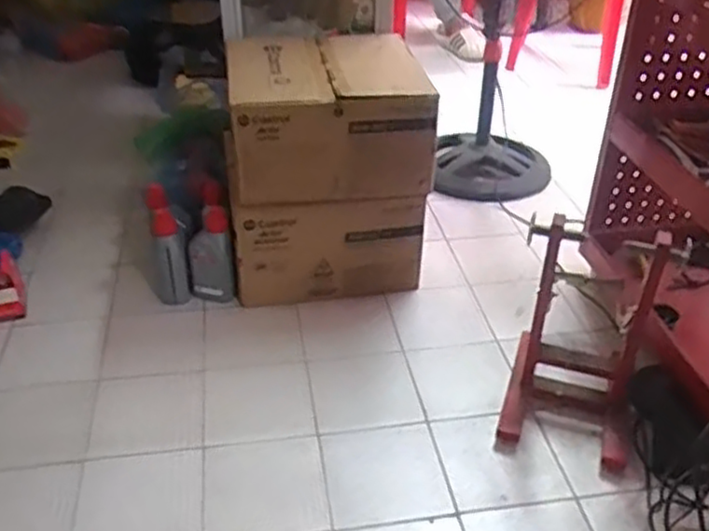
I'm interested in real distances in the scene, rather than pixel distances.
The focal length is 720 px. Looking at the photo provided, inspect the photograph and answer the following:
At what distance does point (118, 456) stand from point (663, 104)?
1.31m

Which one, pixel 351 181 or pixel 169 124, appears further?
pixel 169 124

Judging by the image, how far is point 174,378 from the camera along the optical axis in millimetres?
1429

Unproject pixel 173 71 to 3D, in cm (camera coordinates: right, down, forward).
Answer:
(-57.0, -61.5, 228.5)

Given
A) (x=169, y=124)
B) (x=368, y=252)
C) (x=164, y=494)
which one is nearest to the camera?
(x=164, y=494)

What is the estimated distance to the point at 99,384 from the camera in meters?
1.40

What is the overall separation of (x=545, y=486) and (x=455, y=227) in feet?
2.86

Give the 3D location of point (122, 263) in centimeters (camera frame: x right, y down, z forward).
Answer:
(-55.6, -0.6, 173.4)

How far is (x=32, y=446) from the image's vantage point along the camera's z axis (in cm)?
126.8

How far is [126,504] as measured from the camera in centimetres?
116.9

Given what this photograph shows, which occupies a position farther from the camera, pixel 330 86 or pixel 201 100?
pixel 201 100

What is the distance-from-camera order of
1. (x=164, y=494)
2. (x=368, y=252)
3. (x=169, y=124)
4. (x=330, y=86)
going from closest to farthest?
(x=164, y=494)
(x=330, y=86)
(x=368, y=252)
(x=169, y=124)

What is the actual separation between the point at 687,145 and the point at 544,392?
2.021ft

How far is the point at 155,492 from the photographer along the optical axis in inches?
46.69

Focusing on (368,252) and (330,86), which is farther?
(368,252)

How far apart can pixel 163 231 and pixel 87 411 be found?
389mm

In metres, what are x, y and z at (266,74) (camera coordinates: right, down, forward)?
(-0.182, -0.395, 1.491)

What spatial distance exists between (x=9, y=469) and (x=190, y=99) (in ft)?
3.92

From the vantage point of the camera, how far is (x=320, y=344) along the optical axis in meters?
1.52

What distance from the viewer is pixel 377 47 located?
159.0 cm

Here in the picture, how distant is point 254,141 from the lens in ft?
4.59

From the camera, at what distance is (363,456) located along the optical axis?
1271 mm

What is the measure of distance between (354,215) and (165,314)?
46.7cm
